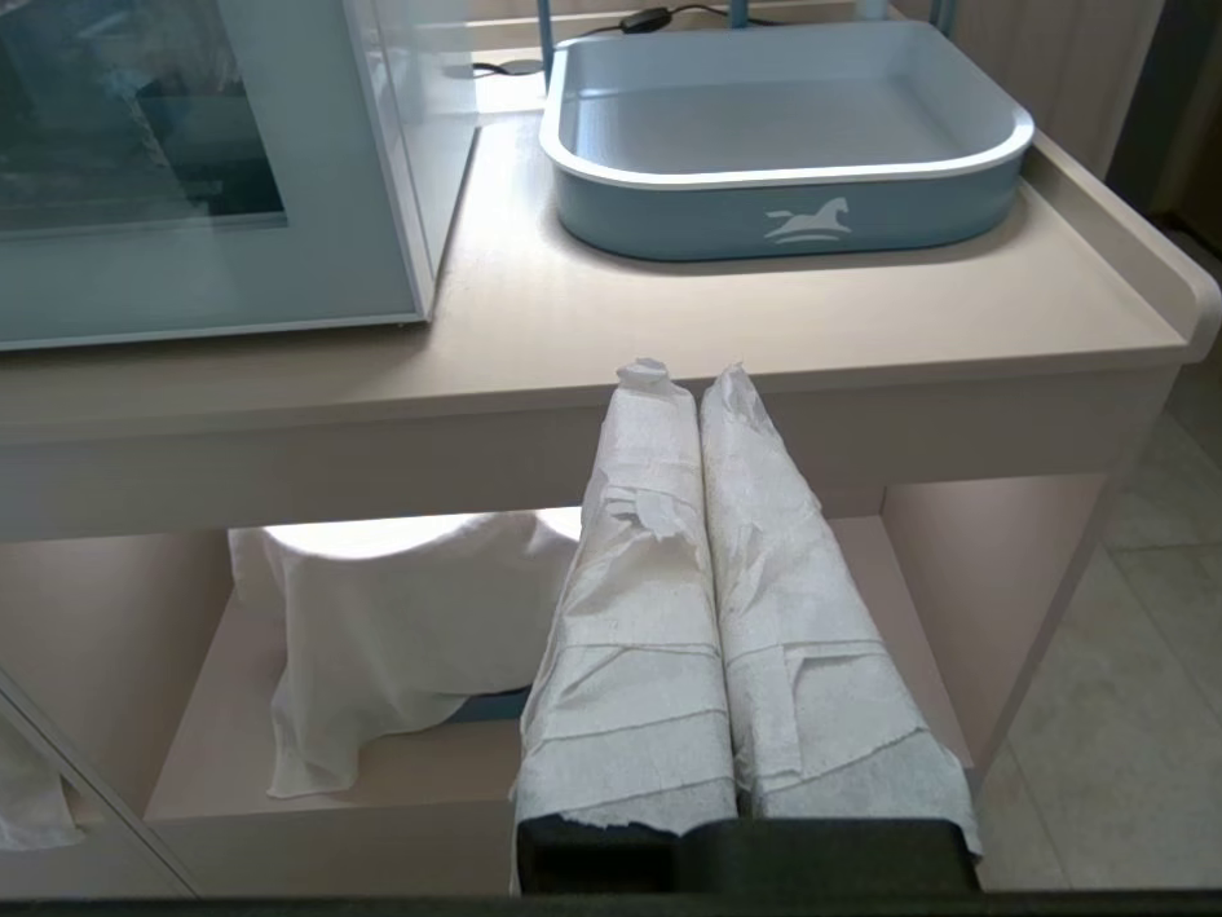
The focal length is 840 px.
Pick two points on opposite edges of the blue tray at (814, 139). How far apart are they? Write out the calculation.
Actual size: about 33.4 cm
Edge pixels: (547, 154), (1035, 127)
Apparent size = sqrt((1035 - 547)^2 + (154 - 127)^2) = 489 px
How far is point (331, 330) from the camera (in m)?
0.53
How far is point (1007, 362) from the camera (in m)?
0.47
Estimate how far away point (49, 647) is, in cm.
70.6
